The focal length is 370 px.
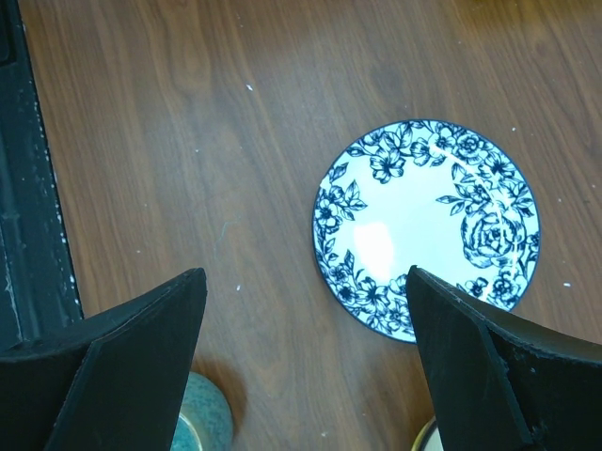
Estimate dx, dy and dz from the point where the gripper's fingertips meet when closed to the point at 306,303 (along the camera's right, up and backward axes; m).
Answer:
(-0.001, -0.055, -0.220)

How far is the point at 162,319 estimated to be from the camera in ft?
0.346

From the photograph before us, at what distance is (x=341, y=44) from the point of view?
40.0 centimetres

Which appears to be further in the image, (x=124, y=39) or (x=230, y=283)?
(x=124, y=39)

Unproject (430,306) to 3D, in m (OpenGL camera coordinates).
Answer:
(0.040, -0.025, -0.121)

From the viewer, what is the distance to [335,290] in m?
0.345

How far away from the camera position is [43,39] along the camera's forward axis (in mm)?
410

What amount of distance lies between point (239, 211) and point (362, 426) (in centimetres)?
24.4

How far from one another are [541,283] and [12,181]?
1.827ft

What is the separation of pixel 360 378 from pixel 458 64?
0.343 meters

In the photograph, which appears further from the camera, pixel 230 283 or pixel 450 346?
pixel 230 283

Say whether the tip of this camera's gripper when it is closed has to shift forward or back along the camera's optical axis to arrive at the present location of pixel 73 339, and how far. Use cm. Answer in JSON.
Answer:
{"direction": "back", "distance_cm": 7.2}

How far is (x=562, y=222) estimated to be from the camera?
37.2cm

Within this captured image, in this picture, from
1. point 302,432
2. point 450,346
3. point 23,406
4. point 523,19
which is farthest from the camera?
point 523,19

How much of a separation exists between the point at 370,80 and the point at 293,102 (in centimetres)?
8.6

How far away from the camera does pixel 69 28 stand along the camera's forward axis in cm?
41.1

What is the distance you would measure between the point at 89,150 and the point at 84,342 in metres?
0.387

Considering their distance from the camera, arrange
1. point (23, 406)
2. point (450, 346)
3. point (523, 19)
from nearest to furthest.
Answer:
point (23, 406) → point (450, 346) → point (523, 19)

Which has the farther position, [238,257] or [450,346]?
[238,257]

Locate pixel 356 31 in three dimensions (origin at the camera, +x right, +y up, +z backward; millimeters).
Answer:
(53, 219, -402)

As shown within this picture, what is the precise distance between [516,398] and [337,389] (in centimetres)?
31.3

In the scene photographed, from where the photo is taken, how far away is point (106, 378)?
0.077 m

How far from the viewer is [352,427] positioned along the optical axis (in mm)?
355

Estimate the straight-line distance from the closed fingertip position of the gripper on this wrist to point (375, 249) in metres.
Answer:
0.226

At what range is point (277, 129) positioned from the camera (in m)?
0.391

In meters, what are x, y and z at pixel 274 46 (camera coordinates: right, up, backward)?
(-0.037, 0.202, -0.402)

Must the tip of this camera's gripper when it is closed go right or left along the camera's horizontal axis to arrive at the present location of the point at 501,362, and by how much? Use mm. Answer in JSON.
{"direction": "right", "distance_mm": 42}
